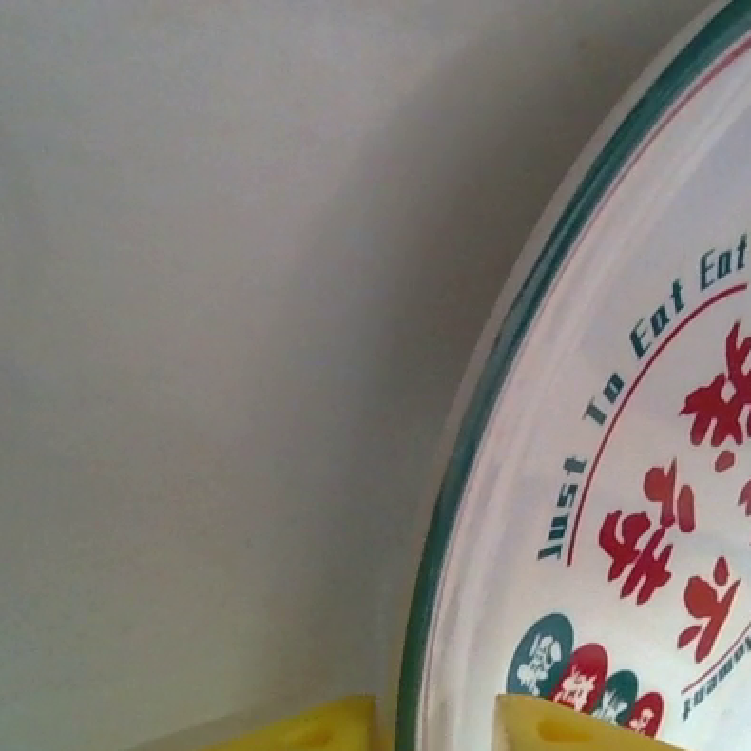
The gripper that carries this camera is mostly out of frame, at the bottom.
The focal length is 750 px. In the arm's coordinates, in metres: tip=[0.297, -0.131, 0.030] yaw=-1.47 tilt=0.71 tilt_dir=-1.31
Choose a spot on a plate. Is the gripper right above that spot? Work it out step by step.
Plate: pixel (719, 398)
Going straight down, the gripper lands at: (435, 733)
Gap right in the picture ~ 0.070 m
Gap up in the picture ~ 0.028 m
Picture right, in the arm's axes = (cos(yaw), sin(yaw)) = (cos(-1.47), sin(-1.47)) = (0.101, -0.995)
Picture up, in the arm's axes = (-sin(yaw), cos(yaw)) = (0.995, 0.101)
Move = gap right * picture right + gap up * picture up = 0.070 * (0.101, -0.995) + 0.028 * (0.995, 0.101) = (0.035, -0.067) m
Target = tip + move = (0.297, -0.131) + (0.035, -0.067) = (0.332, -0.198) m
Distance to move = sqrt(0.035**2 + (-0.067)**2) = 0.076 m
Lined up (within 0.02 m)? 0.076 >= 0.02, so no
